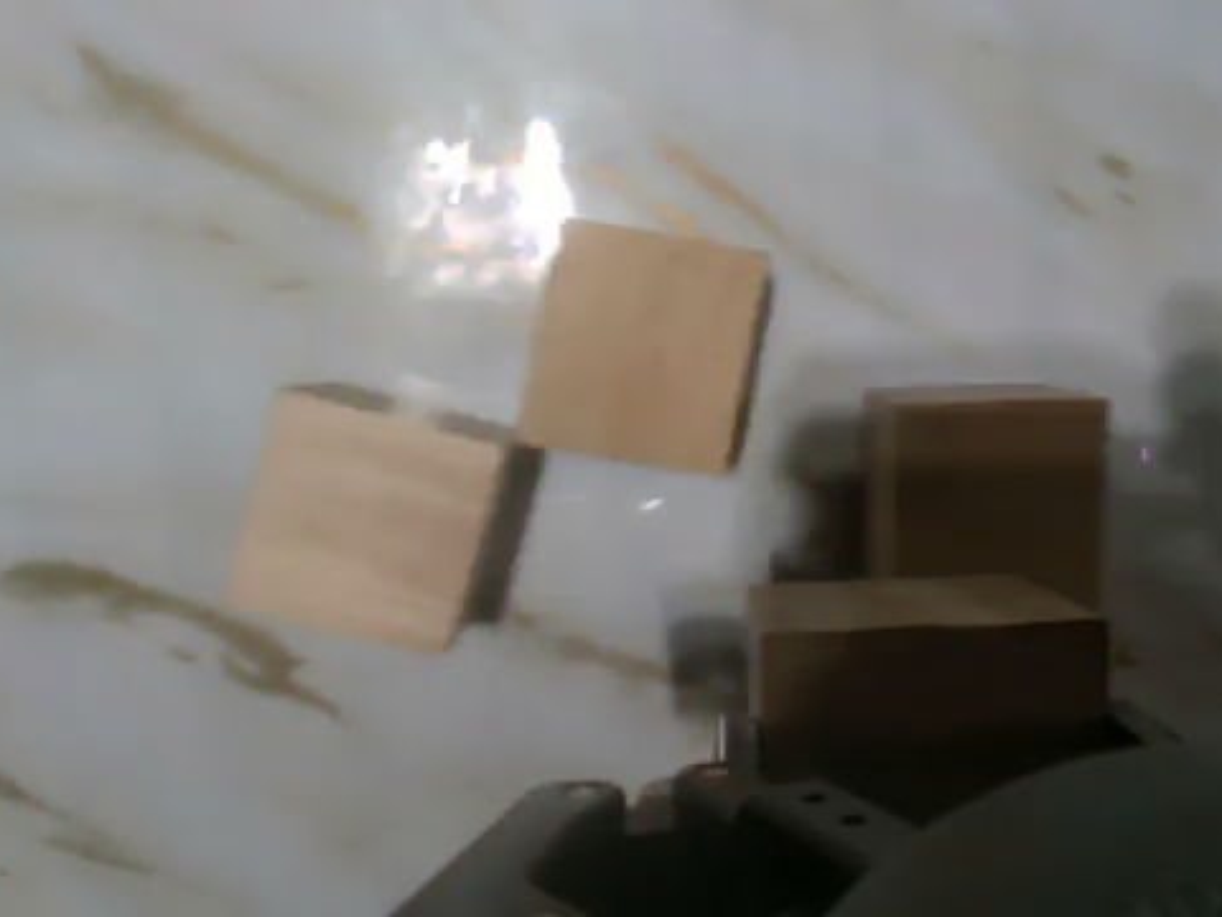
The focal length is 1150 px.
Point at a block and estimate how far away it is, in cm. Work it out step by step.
Location: (647, 332)
Edge pixels: (625, 459), (665, 236)
Size in the image = sqrt((665 - 625)^2 + (459 - 236)^2) = 227 px
Actual size ≈ 5.5 cm
Depth = focal length * actual size / size in the image = 1150 * 5.5 / 227 = 27.9 cm
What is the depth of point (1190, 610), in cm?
35.5
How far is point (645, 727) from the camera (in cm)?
34.2
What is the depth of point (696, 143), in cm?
33.8
